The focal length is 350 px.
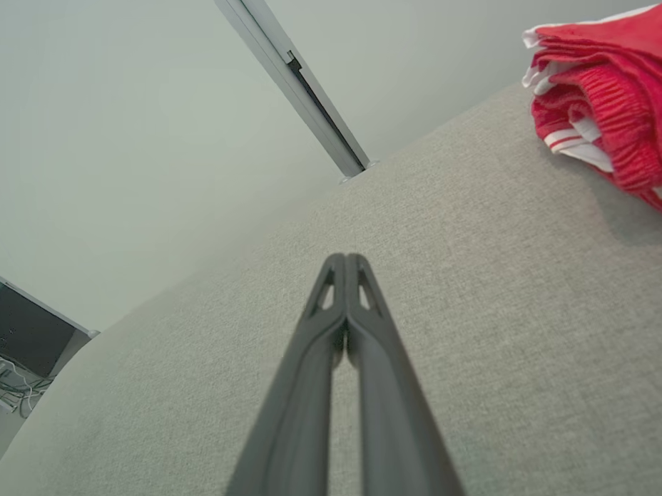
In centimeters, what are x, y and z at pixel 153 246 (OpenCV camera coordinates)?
(-44.1, -0.6, 88.7)

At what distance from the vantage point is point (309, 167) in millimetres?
730

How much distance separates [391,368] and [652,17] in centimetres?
26.1

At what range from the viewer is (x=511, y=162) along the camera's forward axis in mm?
262

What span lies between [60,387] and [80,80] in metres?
0.53

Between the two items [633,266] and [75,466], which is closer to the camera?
[633,266]

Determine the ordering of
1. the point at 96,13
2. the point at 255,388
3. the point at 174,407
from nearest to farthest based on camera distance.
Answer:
the point at 255,388 → the point at 174,407 → the point at 96,13

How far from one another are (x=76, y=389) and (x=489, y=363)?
0.55 metres

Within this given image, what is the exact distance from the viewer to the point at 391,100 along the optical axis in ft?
2.09

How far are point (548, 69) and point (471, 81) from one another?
0.47 meters

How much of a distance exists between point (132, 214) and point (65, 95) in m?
0.27

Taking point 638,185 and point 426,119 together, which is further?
point 426,119

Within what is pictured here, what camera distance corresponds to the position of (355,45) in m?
0.58

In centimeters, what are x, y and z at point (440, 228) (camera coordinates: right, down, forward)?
(8.2, -1.5, 25.7)

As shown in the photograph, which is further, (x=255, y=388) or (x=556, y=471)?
(x=255, y=388)

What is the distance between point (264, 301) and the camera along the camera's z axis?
33.4 cm

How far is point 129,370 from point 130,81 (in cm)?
51.8

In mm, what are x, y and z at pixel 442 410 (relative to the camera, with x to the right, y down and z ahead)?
(56, 81, 171)

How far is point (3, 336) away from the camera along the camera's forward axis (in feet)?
5.79

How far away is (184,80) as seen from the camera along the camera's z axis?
2.084ft

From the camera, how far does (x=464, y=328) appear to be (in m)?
0.19

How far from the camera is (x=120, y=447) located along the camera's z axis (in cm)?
31.6

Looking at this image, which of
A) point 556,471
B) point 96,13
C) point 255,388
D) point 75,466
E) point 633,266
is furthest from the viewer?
point 96,13
